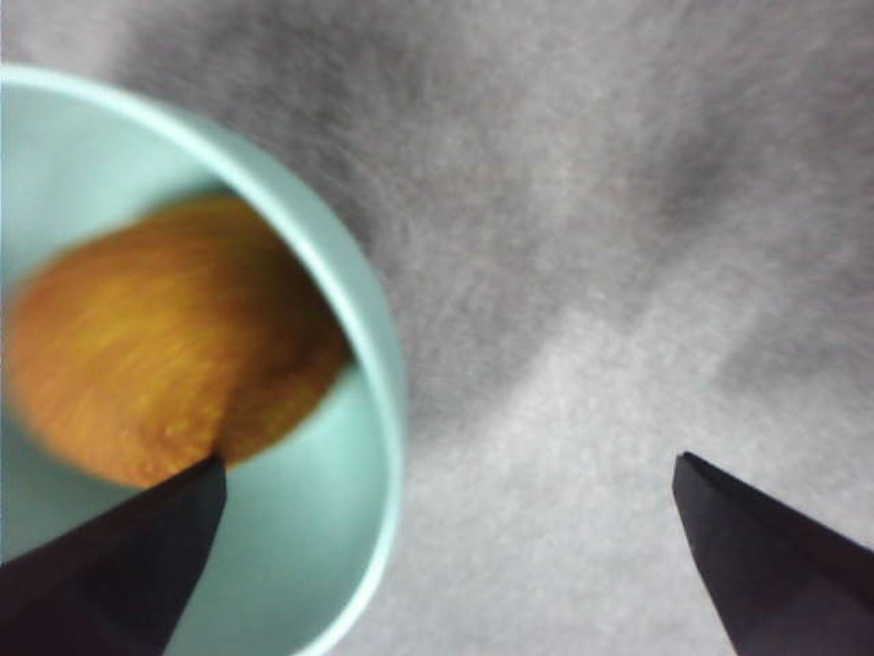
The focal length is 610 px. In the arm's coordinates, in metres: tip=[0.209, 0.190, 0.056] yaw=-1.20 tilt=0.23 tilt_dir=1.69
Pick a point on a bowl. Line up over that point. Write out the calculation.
Bowl: pixel (99, 156)
Spot straight below the gripper: (479, 405)
Gap right in the picture ≈ -0.070 m
Gap up in the picture ≈ 0.058 m
Picture right, in the arm's axes = (cos(yaw), sin(yaw)) = (cos(-1.20), sin(-1.20)) = (0.362, -0.932)
Picture up, in the arm's axes = (-sin(yaw), cos(yaw)) = (0.932, 0.362)
Move = gap right × picture right + gap up × picture up = -0.070 × (0.362, -0.932) + 0.058 × (0.932, 0.362) = (0.029, 0.086) m
Target = tip + move = (0.209, 0.190) + (0.029, 0.086) = (0.238, 0.276) m
Distance to move = √(0.029² + 0.086²) = 0.091 m
Lined up to begin with (within 0.02 m)? 0.091 ≥ 0.02, so no
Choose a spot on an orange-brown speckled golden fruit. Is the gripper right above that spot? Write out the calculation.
Orange-brown speckled golden fruit: pixel (178, 340)
Spot straight below the gripper: (479, 405)
Gap right in the picture ≈ -0.048 m
Gap up in the picture ≈ 0.028 m
Picture right, in the arm's axes = (cos(yaw), sin(yaw)) = (cos(-1.20), sin(-1.20)) = (0.362, -0.932)
Picture up, in the arm's axes = (-sin(yaw), cos(yaw)) = (0.932, 0.362)
Move = gap right × picture right + gap up × picture up = -0.048 × (0.362, -0.932) + 0.028 × (0.932, 0.362) = (0.009, 0.055) m
Target = tip + move = (0.209, 0.190) + (0.009, 0.055) = (0.218, 0.245) m
Distance to move = √(0.009² + 0.055²) = 0.056 m
Lined up (within 0.02 m)? 0.056 ≥ 0.02, so no
